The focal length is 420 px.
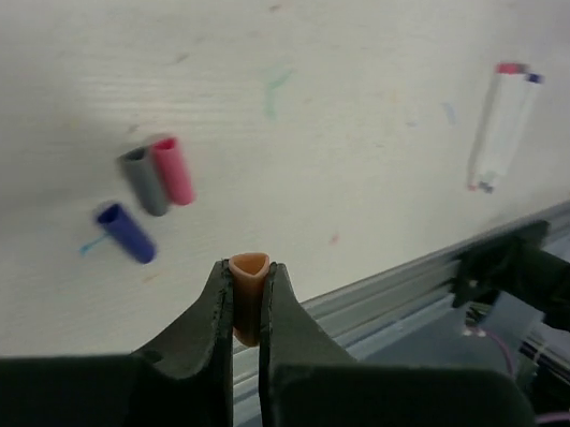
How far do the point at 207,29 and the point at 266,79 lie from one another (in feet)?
0.128

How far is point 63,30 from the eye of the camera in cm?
14.4

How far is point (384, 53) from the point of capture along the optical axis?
0.802 feet

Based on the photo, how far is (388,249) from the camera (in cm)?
34.2

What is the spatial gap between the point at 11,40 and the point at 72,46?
0.019 metres

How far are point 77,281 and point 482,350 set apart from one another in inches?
23.14

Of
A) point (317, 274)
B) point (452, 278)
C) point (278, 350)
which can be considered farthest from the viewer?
point (452, 278)

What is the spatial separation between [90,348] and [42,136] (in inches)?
4.32

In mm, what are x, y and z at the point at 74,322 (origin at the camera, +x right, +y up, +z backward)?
(-99, -51, -196)

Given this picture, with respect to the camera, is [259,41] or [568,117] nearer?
[259,41]

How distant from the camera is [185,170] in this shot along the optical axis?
190mm

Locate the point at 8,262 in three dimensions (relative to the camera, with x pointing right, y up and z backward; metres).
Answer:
(-0.111, -0.020, -0.166)

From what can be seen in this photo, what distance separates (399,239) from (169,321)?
200mm

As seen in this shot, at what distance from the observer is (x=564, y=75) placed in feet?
1.339

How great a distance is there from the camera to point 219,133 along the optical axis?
0.657ft

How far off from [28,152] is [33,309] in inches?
2.81

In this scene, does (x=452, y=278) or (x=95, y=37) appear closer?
(x=95, y=37)

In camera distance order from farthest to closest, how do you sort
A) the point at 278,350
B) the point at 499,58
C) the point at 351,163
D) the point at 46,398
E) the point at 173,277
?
the point at 499,58 > the point at 351,163 > the point at 173,277 > the point at 278,350 > the point at 46,398

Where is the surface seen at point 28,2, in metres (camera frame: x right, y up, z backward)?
(-0.085, 0.070, -0.135)

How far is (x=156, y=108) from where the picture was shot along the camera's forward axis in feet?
0.577

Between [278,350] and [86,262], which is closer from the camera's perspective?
[278,350]

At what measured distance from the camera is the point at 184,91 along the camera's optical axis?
0.591 feet

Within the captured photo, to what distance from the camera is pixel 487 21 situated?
0.960ft
